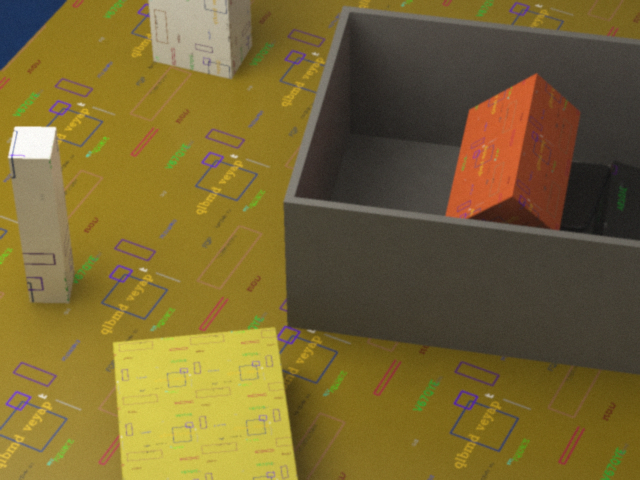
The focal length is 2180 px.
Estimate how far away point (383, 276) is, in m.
2.082
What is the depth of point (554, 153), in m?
2.112
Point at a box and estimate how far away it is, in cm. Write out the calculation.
Position in the image: (516, 157)
Edges: (463, 140), (571, 159)
Size in the image = sqrt((571 - 463)^2 + (159 - 140)^2) = 110 px
Physical size: about 11.3 cm
Distance from the camera = focal length * physical size / size in the image = 2180 * 11.3 / 110 = 223.9 cm
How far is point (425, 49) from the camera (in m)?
2.257
